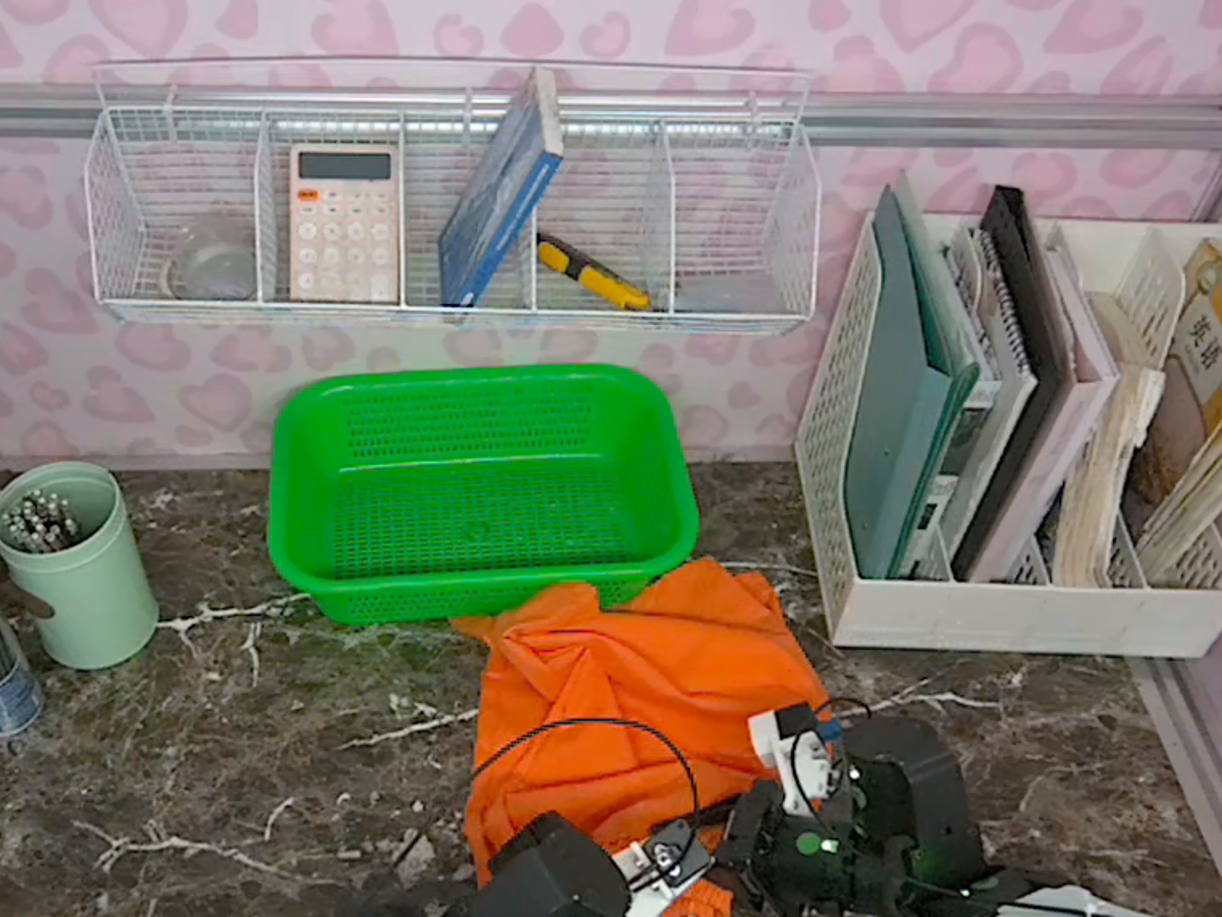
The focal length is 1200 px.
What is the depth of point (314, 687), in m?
1.063
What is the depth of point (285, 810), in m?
0.985
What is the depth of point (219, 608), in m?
1.118
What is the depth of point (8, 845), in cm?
96.8
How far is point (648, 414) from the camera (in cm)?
115.9
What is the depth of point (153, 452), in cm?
126.9
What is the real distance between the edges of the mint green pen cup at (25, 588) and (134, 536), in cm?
10.3
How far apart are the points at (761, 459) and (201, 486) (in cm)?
57.6
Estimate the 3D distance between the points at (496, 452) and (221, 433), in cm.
28.8
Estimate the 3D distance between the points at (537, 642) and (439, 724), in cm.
11.5
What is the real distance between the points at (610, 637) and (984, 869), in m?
0.367
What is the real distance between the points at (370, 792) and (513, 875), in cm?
39.6
